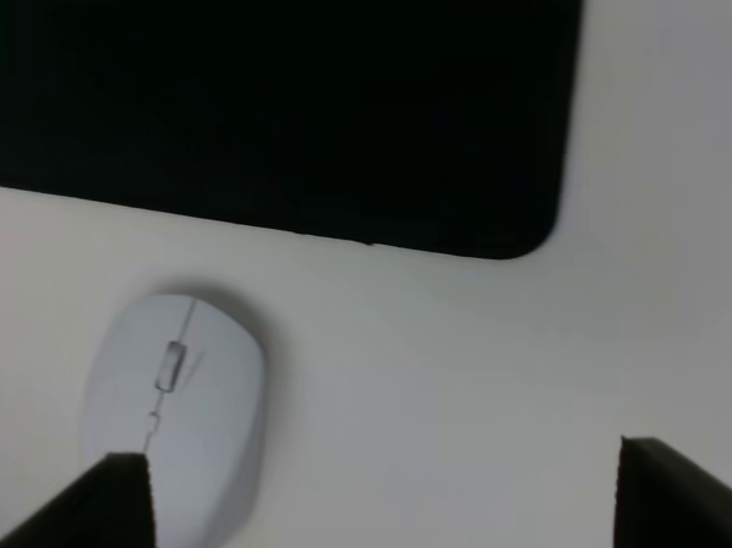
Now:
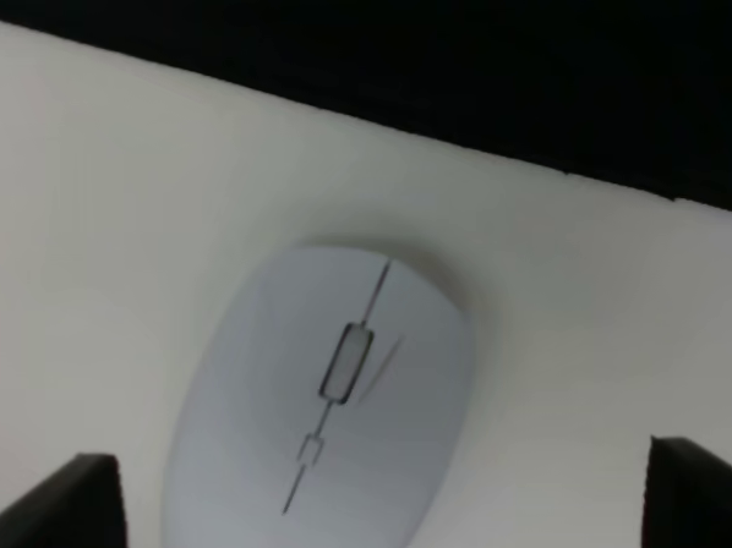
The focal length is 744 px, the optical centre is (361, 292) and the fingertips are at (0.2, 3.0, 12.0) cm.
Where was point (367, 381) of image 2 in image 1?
[185, 377]
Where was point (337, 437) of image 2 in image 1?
[169, 413]
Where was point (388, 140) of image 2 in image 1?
[196, 226]
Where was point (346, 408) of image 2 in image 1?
[173, 395]
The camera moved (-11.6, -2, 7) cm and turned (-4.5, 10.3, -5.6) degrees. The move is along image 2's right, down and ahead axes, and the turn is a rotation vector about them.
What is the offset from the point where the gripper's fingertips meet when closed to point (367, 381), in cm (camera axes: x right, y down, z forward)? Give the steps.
In image 1: (185, 377)
Lens distortion: small
Without the rotation = (185, 377) rotated by (4.5, -10.3, 5.6) degrees = (32, 296)
Disparity in x = 32 − 367 = -335 px
Pixels from centre = 32 − 361 = -329 px
Depth = (focal length × move right − pixels from centre × move ahead) / disparity = (744 × (-11.6) − (-329) × 7) / (-335) = (-8630.4 − (-2303)) / (-335) = -6327.4 / (-335) = 18.9 cm
Right of the camera = (x − centre x) × depth / focal length = (367 − 361) × 18.9 / 744 = 0.2 cm
Down from the camera = (y − centre y) × depth / focal length = (381 − 292) × 18.9 / 744 = 2.3 cm
Offset = (right, down, depth) − fingertips = (0.2, 2.3, 18.9) − (0.2, 3.0, 12.0) = (0.0, -0.7, 6.9) cm
Would closing now pinch that exact spot? no
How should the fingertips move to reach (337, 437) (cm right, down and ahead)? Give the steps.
In image 1: (169, 413)
Lens distortion: small
Without the rotation = (169, 413) rotated by (4.5, -10.3, 5.6) degrees = (11, 333)
Disparity in x = 11 − 337 = -326 px
Pixels from centre = 11 − 361 = -350 px
Depth = (focal length × move right − pixels from centre × move ahead) / disparity = (744 × (-11.6) − (-350) × 7) / (-326) = (-8630.4 − (-2450)) / (-326) = -6180.4 / (-326) = 19.0 cm
Right of the camera = (x − centre x) × depth / focal length = (337 − 361) × 19.0 / 744 = -0.6 cm
Down from the camera = (y − centre y) × depth / focal length = (437 − 292) × 19.0 / 744 = 3.7 cm
Offset = (right, down, depth) − fingertips = (-0.6, 3.7, 19.0) − (0.2, 3.0, 12.0) = (-0.8, 0.7, 7.0) cm
Would closing now pinch that exact spot? no
